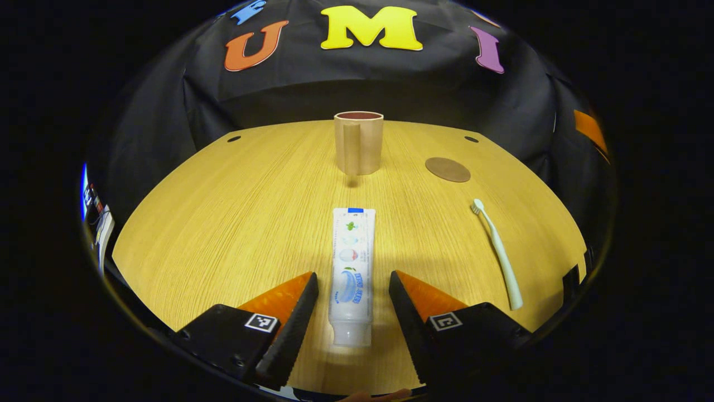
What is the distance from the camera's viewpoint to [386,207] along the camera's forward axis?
0.21 meters

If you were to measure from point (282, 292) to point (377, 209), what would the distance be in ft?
0.48

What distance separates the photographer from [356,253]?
5.98 inches

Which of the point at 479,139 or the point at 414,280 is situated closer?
the point at 414,280

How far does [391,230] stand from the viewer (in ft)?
0.61

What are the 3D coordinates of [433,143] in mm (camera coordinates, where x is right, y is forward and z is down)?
(192, 384, -173)

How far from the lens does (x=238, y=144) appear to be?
0.42 meters

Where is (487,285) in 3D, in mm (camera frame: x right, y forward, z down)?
(135, 126, 92)

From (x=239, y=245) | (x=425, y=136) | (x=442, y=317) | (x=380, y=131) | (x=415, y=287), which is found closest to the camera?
(x=442, y=317)

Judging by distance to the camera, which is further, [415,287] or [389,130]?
[389,130]

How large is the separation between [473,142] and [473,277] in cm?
49.1

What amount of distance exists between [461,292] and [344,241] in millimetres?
127

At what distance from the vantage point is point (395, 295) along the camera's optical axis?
4.68 inches

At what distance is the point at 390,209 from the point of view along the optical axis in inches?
8.32

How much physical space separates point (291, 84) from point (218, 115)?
0.35 meters

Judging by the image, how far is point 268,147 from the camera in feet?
1.24

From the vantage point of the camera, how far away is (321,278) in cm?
14.6

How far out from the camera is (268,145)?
1.266 feet

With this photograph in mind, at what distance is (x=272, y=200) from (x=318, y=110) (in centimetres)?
46.2

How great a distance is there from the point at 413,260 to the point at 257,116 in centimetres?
69.9

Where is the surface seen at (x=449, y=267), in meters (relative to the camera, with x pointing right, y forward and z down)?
(0.094, 0.148, 0.069)

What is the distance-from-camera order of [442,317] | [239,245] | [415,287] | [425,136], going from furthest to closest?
[425,136]
[239,245]
[415,287]
[442,317]
